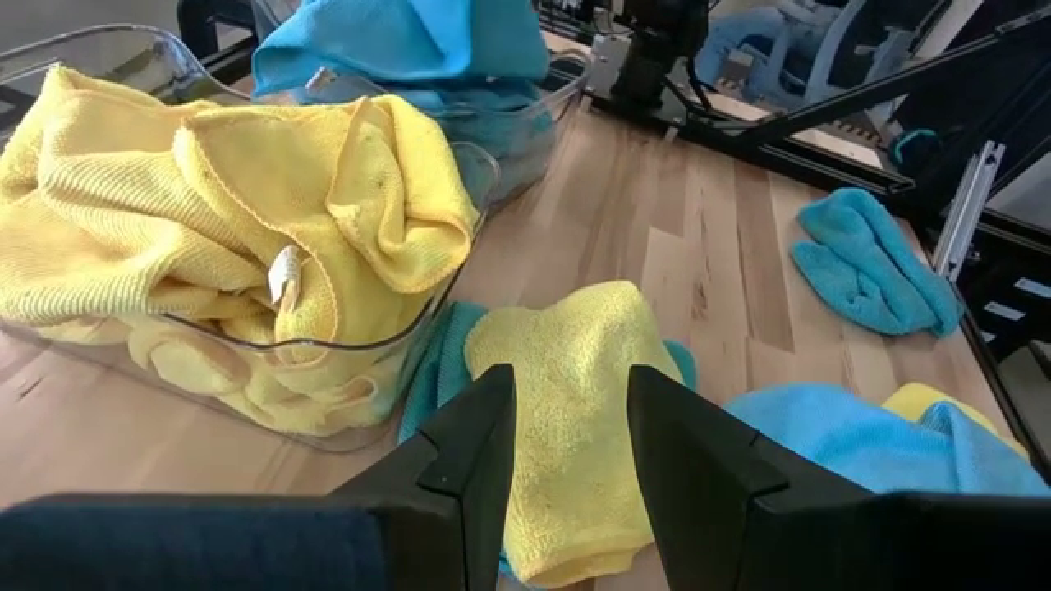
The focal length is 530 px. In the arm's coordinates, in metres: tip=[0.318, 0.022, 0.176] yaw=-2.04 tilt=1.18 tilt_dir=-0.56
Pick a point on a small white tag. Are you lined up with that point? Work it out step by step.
Small white tag: pixel (283, 273)
Where the gripper would land if lowered vertically: below the image
Offset right in the image ~ -0.091 m
Offset up in the image ~ 0.085 m
Image right, in the arm's axes = (cos(yaw), sin(yaw)) = (cos(-2.04), sin(-2.04)) = (-0.452, -0.892)
Image up, in the arm's axes = (-sin(yaw), cos(yaw)) = (0.892, -0.452)
Move = offset right * image right + offset up * image up = -0.091 * (-0.452, -0.892) + 0.085 * (0.892, -0.452) = (0.117, 0.043) m
New position = tip + move = (0.318, 0.022) + (0.117, 0.043) = (0.435, 0.065) m
Distance to move = sqrt(0.117**2 + 0.043**2) = 0.125 m
Lined up (within 0.02 m)? 0.125 >= 0.02, so no
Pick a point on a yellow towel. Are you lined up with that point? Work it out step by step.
Yellow towel: pixel (570, 345)
Where the gripper would land if lowered vertically: below the image
Offset right in the image ~ 0.039 m
Offset up in the image ~ 0.126 m
Image right, in the arm's axes = (cos(yaw), sin(yaw)) = (cos(-2.04), sin(-2.04)) = (-0.452, -0.892)
Image up, in the arm's axes = (-sin(yaw), cos(yaw)) = (0.892, -0.452)
Move = offset right * image right + offset up * image up = 0.039 * (-0.452, -0.892) + 0.126 * (0.892, -0.452) = (0.095, -0.092) m
New position = tip + move = (0.318, 0.022) + (0.095, -0.092) = (0.413, -0.070) m
Distance to move = sqrt(0.095**2 + (-0.092)**2) = 0.132 m
Lined up (within 0.02 m)? 0.132 >= 0.02, so no
